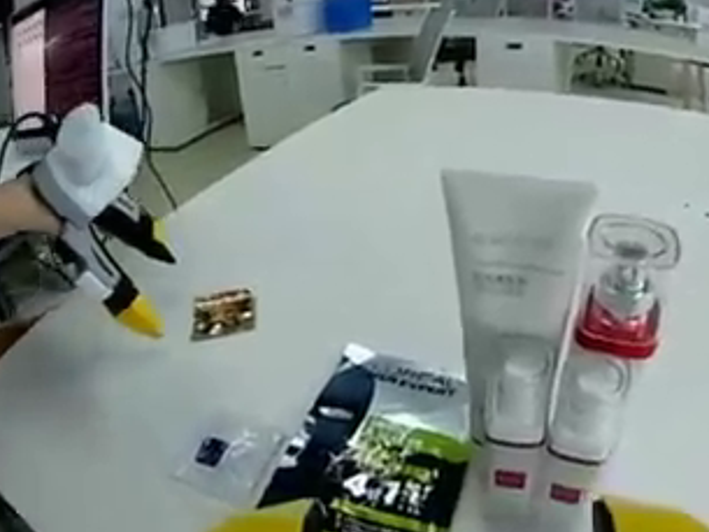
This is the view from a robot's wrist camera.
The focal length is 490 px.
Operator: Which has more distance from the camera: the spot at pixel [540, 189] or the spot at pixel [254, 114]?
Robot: the spot at pixel [254, 114]
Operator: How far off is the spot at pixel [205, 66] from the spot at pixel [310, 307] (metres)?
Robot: around 3.8 m
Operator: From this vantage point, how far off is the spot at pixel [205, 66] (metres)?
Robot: around 3.6 m
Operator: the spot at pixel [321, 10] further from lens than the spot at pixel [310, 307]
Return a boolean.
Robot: true
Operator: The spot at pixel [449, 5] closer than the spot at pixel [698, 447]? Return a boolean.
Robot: false
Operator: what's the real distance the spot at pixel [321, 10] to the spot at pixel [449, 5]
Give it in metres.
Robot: around 1.1 m
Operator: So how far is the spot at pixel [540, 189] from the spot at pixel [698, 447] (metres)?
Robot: around 0.2 m
